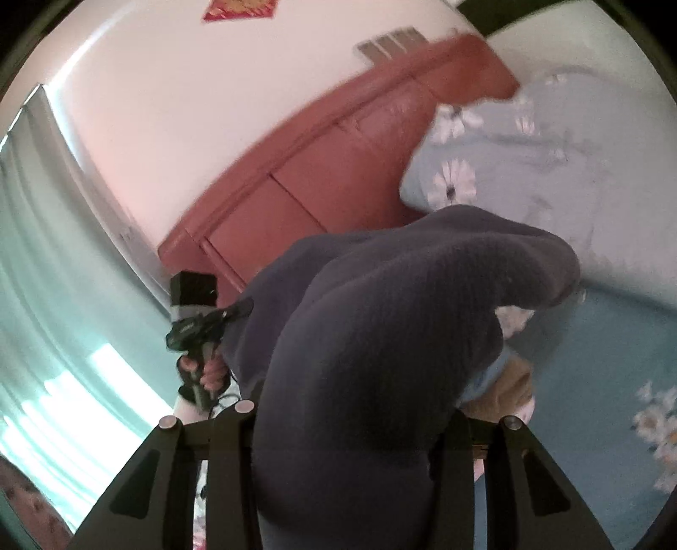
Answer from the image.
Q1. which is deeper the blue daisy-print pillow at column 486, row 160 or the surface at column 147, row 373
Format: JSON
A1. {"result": "surface at column 147, row 373"}

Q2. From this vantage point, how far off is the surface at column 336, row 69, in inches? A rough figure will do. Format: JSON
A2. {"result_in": 29}

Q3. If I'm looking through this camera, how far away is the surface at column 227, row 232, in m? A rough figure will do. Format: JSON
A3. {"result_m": 0.67}

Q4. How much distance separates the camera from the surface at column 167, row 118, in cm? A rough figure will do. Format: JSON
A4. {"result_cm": 61}

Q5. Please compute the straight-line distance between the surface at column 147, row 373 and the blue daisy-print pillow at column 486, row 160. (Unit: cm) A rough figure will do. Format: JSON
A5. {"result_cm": 133}

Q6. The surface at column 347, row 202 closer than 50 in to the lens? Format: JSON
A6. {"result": true}

